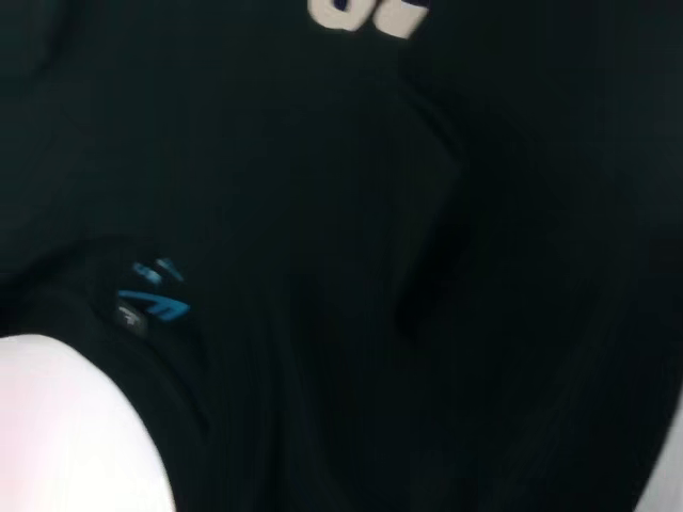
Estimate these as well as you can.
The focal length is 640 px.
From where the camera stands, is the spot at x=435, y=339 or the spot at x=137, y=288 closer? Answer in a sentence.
The spot at x=435, y=339 is closer.
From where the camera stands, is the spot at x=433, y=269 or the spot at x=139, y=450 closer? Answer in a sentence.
The spot at x=433, y=269 is closer.
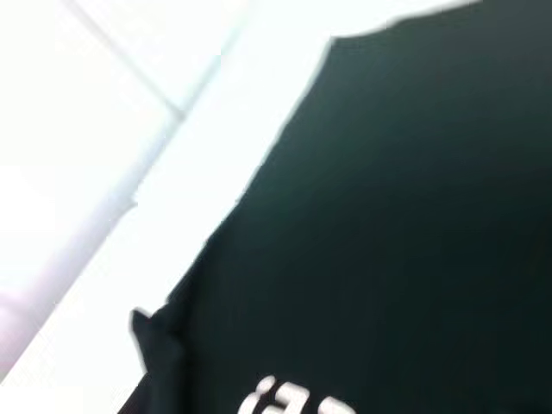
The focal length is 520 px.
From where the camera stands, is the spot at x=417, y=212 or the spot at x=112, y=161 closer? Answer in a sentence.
The spot at x=417, y=212 is closer.
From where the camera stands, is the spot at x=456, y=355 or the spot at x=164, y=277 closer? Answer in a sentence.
The spot at x=456, y=355 is closer.
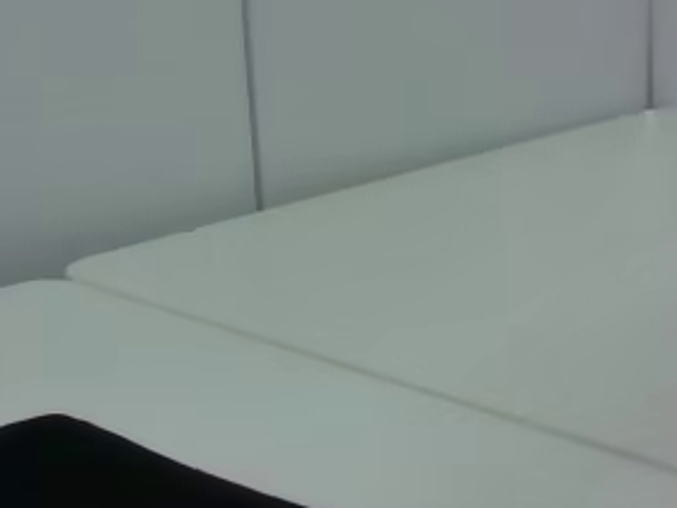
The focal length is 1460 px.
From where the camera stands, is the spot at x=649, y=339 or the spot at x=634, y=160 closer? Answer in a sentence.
The spot at x=649, y=339 is closer.
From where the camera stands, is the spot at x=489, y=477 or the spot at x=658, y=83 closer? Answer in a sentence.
The spot at x=489, y=477 is closer.
